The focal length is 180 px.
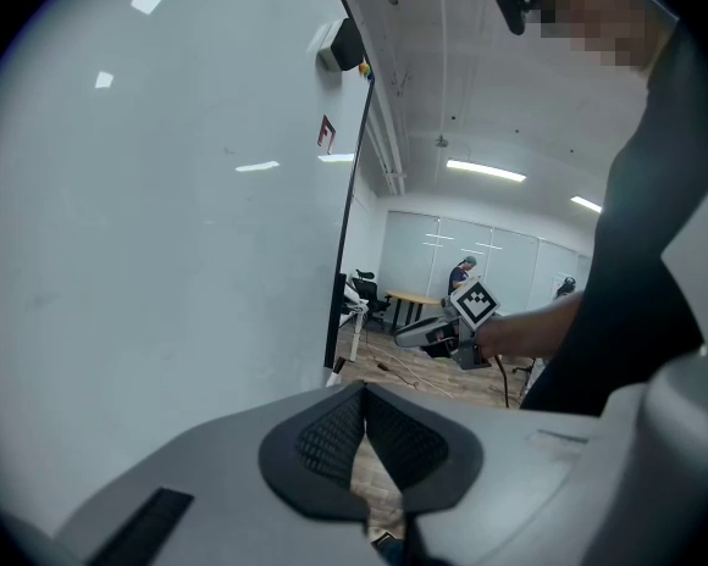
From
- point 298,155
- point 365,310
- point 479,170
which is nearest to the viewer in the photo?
point 298,155

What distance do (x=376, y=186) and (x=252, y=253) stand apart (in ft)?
13.248

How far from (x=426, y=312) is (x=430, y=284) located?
0.574 metres

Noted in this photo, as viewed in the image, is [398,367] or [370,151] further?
[370,151]

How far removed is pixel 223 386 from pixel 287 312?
0.447 feet

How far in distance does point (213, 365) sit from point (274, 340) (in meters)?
0.102

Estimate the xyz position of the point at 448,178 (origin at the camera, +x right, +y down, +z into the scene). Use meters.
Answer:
(1.918, -2.160, 3.265)

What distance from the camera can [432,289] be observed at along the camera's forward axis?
355.6 cm

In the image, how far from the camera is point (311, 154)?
248 mm

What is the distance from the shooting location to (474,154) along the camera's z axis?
243.2 centimetres

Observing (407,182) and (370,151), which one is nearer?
(370,151)

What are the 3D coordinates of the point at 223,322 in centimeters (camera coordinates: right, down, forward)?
(-13.5, 4.0, 16.6)

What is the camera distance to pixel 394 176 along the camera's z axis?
9.560ft

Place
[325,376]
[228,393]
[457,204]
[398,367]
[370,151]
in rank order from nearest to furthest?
[228,393], [325,376], [398,367], [370,151], [457,204]

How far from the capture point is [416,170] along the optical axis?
3410mm

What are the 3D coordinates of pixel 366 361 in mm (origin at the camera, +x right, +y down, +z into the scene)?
(155, 962, 2126)

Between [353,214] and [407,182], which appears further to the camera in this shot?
[407,182]

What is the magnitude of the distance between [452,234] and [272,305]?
12.776ft

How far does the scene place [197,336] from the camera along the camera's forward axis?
13.6 cm

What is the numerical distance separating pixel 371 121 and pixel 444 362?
3.182 meters

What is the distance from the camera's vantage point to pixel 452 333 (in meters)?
0.300

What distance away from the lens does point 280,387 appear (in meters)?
0.277

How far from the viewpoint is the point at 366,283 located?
3078 mm
